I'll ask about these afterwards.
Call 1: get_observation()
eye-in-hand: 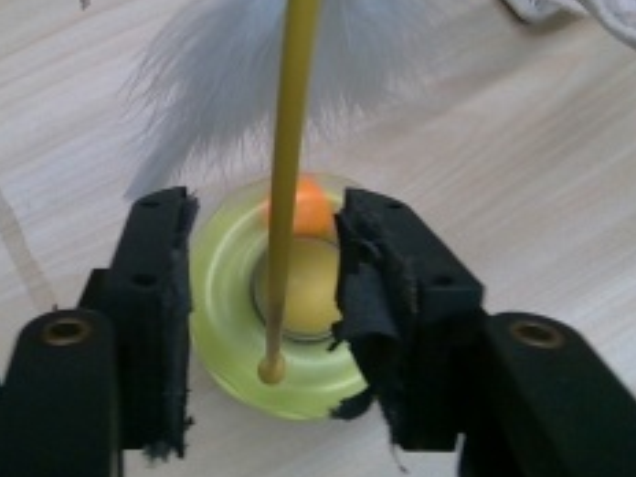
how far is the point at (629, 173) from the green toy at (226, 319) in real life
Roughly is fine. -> approximately 20 cm
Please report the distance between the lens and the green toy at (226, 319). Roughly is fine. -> approximately 21 cm
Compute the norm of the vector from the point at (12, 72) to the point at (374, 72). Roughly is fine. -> approximately 17 cm
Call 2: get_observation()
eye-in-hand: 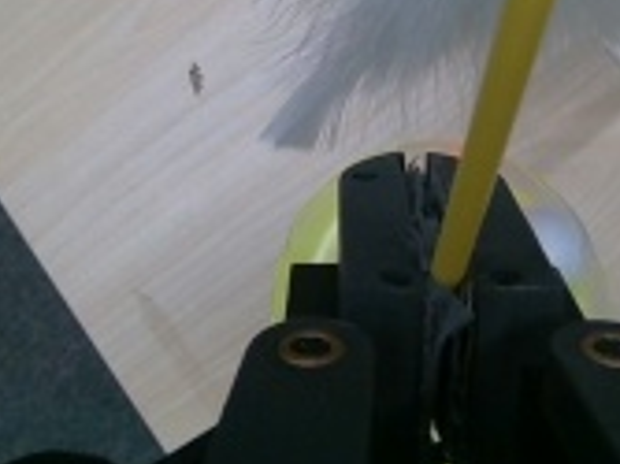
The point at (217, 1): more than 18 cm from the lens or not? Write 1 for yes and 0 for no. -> 1
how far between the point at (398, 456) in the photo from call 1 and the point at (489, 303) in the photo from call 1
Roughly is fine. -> approximately 8 cm
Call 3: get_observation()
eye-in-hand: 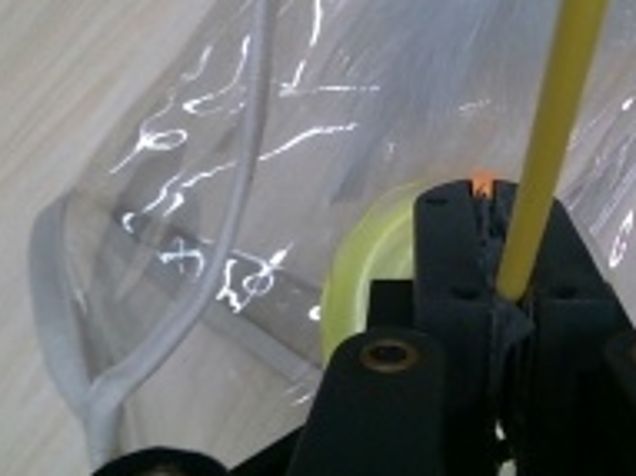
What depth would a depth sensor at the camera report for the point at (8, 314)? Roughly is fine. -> approximately 35 cm
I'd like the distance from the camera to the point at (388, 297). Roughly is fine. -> approximately 10 cm
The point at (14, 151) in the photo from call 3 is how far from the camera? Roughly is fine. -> approximately 36 cm
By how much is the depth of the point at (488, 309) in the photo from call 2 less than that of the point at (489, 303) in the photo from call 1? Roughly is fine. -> 19 cm
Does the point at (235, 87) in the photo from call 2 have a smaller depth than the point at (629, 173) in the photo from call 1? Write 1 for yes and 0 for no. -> 0
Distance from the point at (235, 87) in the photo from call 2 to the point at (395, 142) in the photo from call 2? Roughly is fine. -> approximately 8 cm
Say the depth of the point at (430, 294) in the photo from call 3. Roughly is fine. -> approximately 9 cm
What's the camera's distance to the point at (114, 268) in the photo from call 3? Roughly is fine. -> approximately 34 cm
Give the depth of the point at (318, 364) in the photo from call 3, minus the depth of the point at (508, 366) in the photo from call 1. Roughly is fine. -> 25 cm
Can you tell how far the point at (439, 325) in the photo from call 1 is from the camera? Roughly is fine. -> approximately 8 cm
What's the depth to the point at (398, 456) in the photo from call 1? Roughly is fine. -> approximately 26 cm
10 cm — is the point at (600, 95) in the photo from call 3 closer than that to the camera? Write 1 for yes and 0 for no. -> 0
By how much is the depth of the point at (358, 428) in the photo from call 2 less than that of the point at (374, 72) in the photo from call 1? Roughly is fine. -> 22 cm
